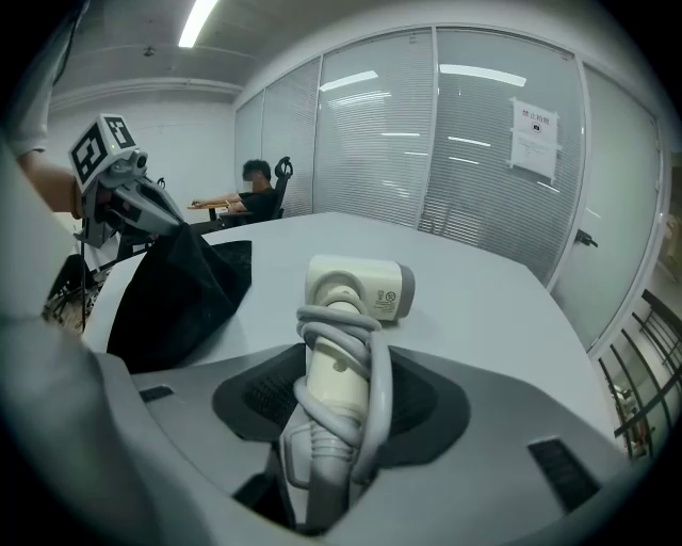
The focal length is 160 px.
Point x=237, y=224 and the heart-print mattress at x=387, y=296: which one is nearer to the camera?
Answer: I can't find the heart-print mattress in this picture.
Find a handle and give the pixel.
Answer: x=341, y=385
